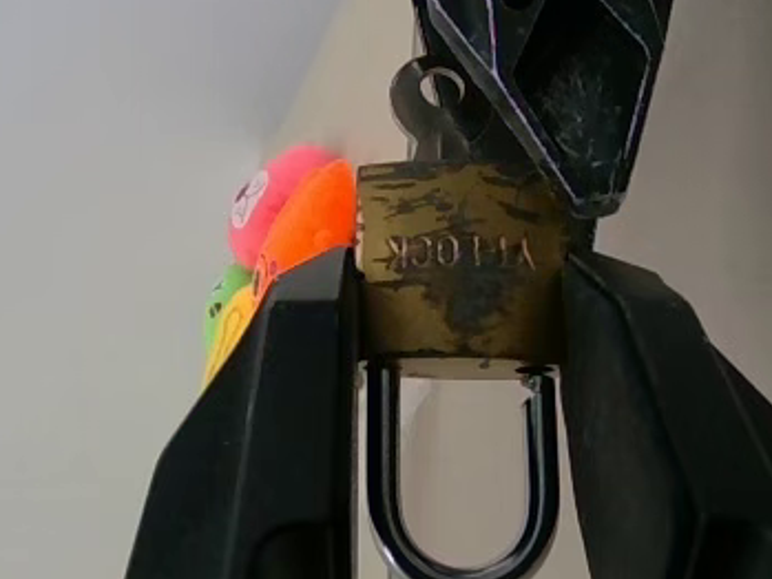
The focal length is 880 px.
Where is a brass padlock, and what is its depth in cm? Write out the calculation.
Position in the image: (463, 246)
Opposite edges: (361, 270), (560, 270)
Apparent size = 560 − 361 = 199 px
Physical size ≈ 2.2 cm
Distance from the camera = focal length × physical size ÷ apparent size = 880 × 2.2 ÷ 199 = 9.7 cm
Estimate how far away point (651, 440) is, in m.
0.069
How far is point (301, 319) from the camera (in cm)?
8.5
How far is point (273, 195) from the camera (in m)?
0.557
